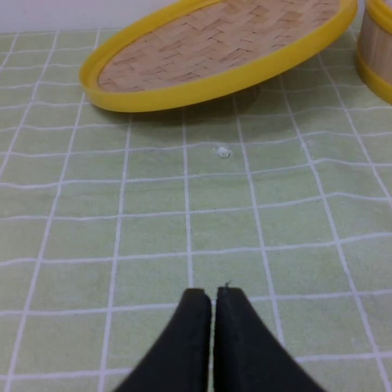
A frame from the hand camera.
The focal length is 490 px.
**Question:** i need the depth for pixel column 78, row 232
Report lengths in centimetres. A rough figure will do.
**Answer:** 34 centimetres

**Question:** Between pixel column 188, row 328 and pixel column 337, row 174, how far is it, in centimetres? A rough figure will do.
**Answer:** 30 centimetres

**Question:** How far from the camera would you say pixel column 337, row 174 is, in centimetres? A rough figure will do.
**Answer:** 37 centimetres

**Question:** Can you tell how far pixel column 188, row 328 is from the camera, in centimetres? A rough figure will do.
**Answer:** 9 centimetres

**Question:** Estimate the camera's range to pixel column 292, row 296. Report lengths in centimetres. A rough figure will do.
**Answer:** 29 centimetres

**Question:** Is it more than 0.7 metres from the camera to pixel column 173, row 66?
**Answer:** no

